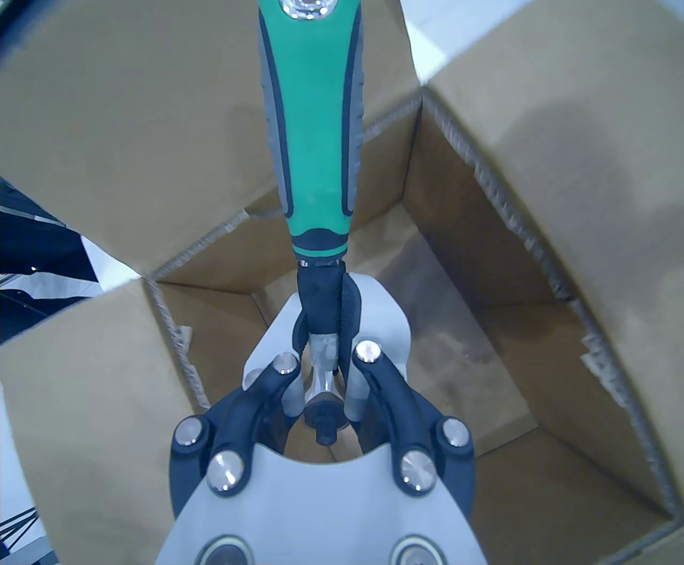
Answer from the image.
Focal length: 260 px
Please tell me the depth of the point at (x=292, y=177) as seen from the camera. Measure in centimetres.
8.5 centimetres
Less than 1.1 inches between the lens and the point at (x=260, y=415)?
No
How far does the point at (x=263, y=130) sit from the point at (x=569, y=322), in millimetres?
198 millimetres
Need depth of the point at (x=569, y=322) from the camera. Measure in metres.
0.131 metres
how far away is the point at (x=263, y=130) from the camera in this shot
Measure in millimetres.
144 millimetres
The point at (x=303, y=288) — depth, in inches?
4.1 inches
